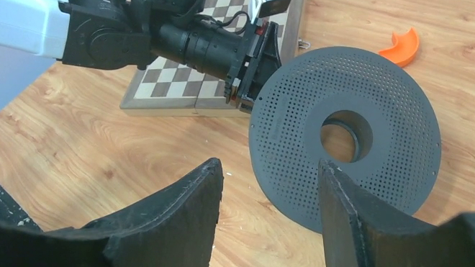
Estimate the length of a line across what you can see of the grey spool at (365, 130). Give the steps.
Actual span ≈ 19.0 cm
Edges: (251, 154), (435, 117)
Apparent span = √((435 - 251)² + (154 - 117)²) = 188 px
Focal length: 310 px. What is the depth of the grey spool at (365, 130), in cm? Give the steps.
Distance from the camera = focal length × actual span / apparent span = 310 × 19.0 / 188 = 31.3 cm
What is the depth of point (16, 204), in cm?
50.4
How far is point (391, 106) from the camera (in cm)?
31.6
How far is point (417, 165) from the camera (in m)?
0.30
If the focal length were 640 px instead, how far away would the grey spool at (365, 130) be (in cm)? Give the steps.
Distance from the camera = focal length × actual span / apparent span = 640 × 19.0 / 188 = 64.7 cm
